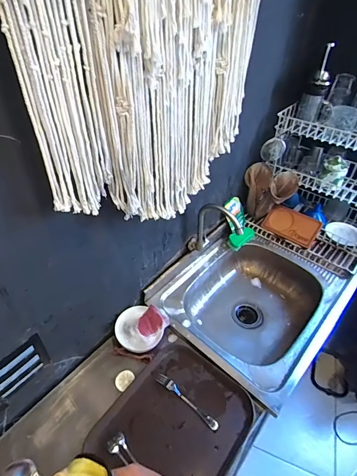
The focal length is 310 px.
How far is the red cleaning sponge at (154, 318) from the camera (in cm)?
96.1
